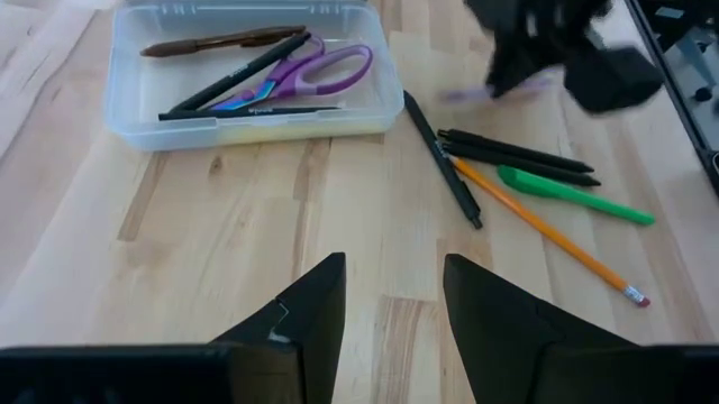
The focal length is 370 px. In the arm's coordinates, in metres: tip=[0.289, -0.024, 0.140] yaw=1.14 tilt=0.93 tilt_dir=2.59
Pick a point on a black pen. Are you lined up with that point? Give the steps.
Black pen: pixel (288, 46)
Where the gripper would land if lowered straight down: (345, 357)
Error right in the picture: about -0.061 m
Error up in the picture: about 0.245 m
Picture right, in the arm's axes = (cos(yaw), sin(yaw)) = (cos(1.14), sin(1.14)) = (0.418, 0.909)
Picture up, in the arm's axes = (-sin(yaw), cos(yaw)) = (-0.909, 0.418)
Move = error right * picture right + error up * picture up = -0.061 * (0.418, 0.909) + 0.245 * (-0.909, 0.418) = (-0.248, 0.047) m
Target = tip + move = (0.289, -0.024) + (-0.248, 0.047) = (0.041, 0.023) m
Length of the move = sqrt((-0.248)^2 + 0.047^2) = 0.252 m
Lined up (within 0.02 m)? 0.252 >= 0.02, so no
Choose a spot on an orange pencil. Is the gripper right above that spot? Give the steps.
Orange pencil: pixel (547, 230)
Where the gripper would land if lowered straight down: (345, 357)
Error right in the picture: about 0.154 m
Error up in the picture: about 0.094 m
Picture right, in the arm's axes = (cos(yaw), sin(yaw)) = (cos(1.14), sin(1.14)) = (0.418, 0.909)
Picture up, in the arm's axes = (-sin(yaw), cos(yaw)) = (-0.909, 0.418)
Move = error right * picture right + error up * picture up = 0.154 * (0.418, 0.909) + 0.094 * (-0.909, 0.418) = (-0.021, 0.179) m
Target = tip + move = (0.289, -0.024) + (-0.021, 0.179) = (0.268, 0.155) m
Length of the move = sqrt((-0.021)^2 + 0.179^2) = 0.180 m
Lined up (within 0.02 m)? 0.180 >= 0.02, so no
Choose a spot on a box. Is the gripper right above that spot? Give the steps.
Box: pixel (151, 83)
Where the gripper would land if lowered straight down: (345, 357)
Error right in the picture: about -0.166 m
Error up in the picture: about 0.201 m
Picture right, in the arm's axes = (cos(yaw), sin(yaw)) = (cos(1.14), sin(1.14)) = (0.418, 0.909)
Picture up, in the arm's axes = (-sin(yaw), cos(yaw)) = (-0.909, 0.418)
Move = error right * picture right + error up * picture up = -0.166 * (0.418, 0.909) + 0.201 * (-0.909, 0.418) = (-0.252, -0.067) m
Target = tip + move = (0.289, -0.024) + (-0.252, -0.067) = (0.037, -0.091) m
Length of the move = sqrt((-0.252)^2 + (-0.067)^2) = 0.261 m
Lined up (within 0.02 m)? 0.261 >= 0.02, so no
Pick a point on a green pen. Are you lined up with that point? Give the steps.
Green pen: pixel (528, 183)
Where the gripper would land if lowered straight down: (345, 357)
Error right in the picture: about 0.144 m
Error up in the picture: about 0.134 m
Picture right, in the arm's axes = (cos(yaw), sin(yaw)) = (cos(1.14), sin(1.14)) = (0.418, 0.909)
Picture up, in the arm's axes = (-sin(yaw), cos(yaw)) = (-0.909, 0.418)
Move = error right * picture right + error up * picture up = 0.144 * (0.418, 0.909) + 0.134 * (-0.909, 0.418) = (-0.062, 0.187) m
Target = tip + move = (0.289, -0.024) + (-0.062, 0.187) = (0.227, 0.163) m
Length of the move = sqrt((-0.062)^2 + 0.187^2) = 0.197 m
Lined up (within 0.02 m)? 0.197 >= 0.02, so no
